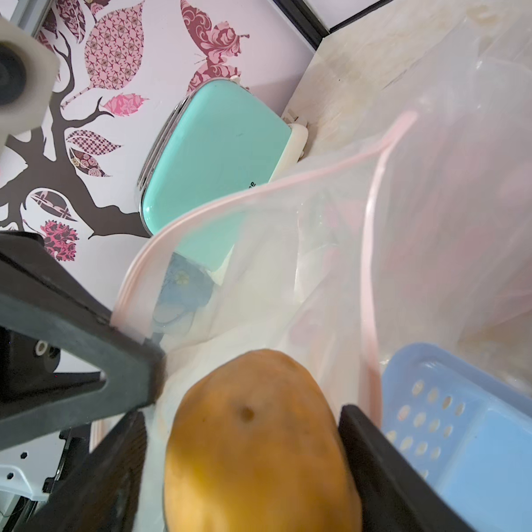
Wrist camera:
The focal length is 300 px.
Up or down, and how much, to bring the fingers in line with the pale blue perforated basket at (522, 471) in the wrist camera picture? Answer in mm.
down by 83
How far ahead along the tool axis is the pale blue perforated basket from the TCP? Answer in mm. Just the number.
35
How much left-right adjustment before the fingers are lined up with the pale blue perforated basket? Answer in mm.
right by 152
